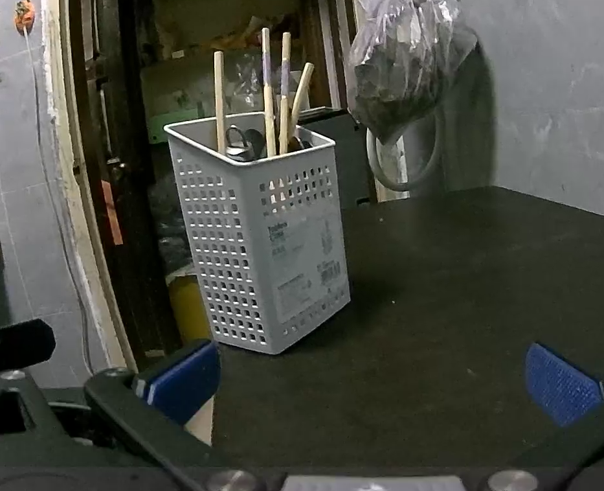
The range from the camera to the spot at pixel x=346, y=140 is 1.43 m.
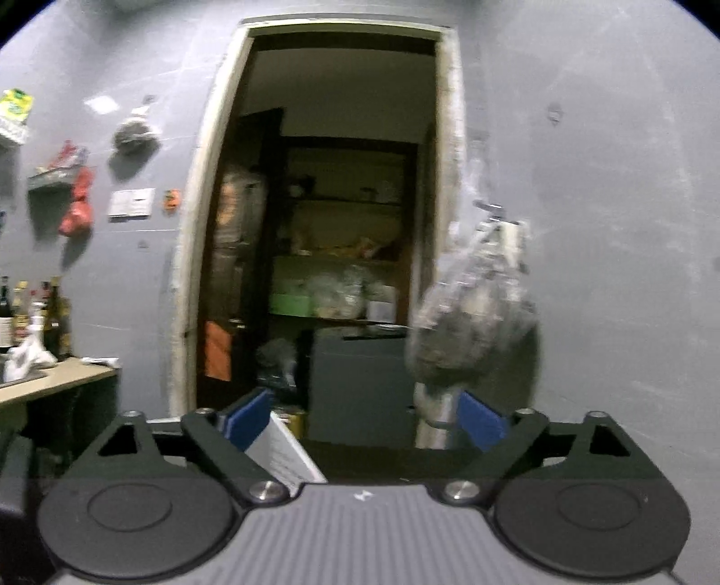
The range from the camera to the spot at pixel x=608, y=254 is 0.38 m.
